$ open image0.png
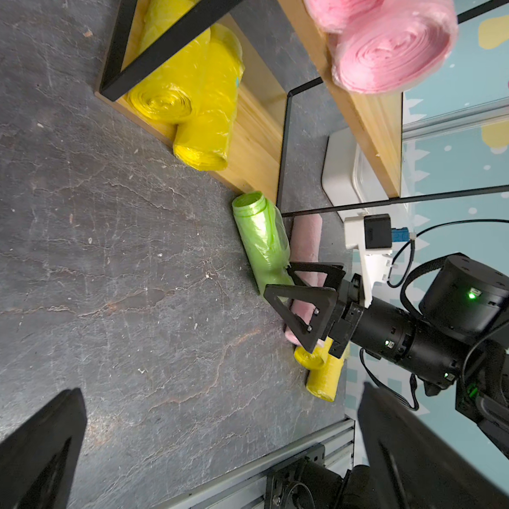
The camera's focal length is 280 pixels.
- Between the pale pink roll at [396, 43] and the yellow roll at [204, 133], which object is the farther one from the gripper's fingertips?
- the yellow roll
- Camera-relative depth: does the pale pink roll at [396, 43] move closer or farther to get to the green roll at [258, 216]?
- farther
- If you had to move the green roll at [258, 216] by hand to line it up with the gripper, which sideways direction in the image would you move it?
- left
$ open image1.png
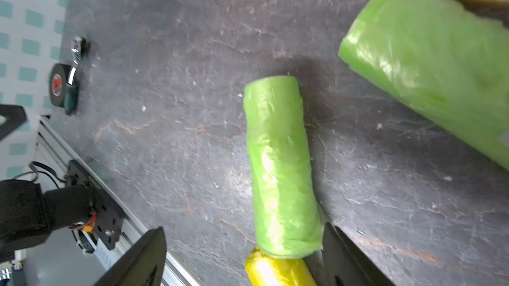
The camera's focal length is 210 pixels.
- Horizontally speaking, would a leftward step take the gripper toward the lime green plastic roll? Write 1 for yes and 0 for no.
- 0
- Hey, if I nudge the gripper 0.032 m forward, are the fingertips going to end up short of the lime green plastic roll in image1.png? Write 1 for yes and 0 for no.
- 1
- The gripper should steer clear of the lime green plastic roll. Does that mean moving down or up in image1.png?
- down
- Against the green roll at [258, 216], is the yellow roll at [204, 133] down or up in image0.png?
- up
